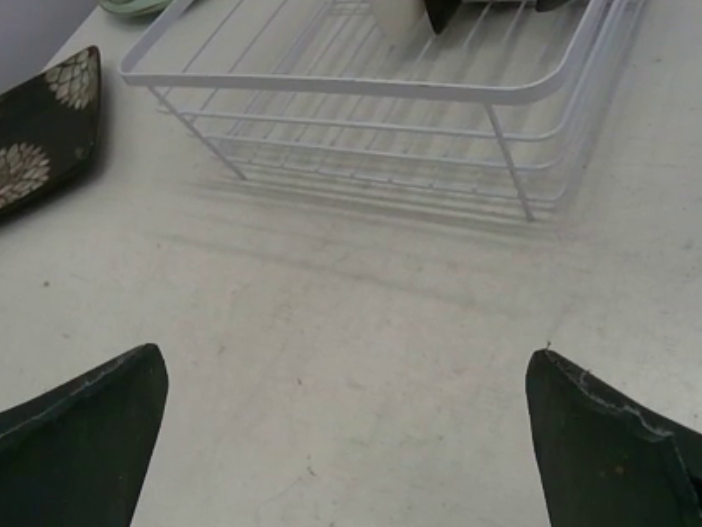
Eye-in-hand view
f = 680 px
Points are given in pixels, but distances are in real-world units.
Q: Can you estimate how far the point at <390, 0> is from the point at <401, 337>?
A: 239 millimeters
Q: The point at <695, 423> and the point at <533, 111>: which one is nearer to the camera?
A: the point at <695, 423>
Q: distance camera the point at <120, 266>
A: 533 millimeters
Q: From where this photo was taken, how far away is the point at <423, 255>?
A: 425 millimeters
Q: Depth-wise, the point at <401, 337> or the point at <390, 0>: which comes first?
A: the point at <401, 337>
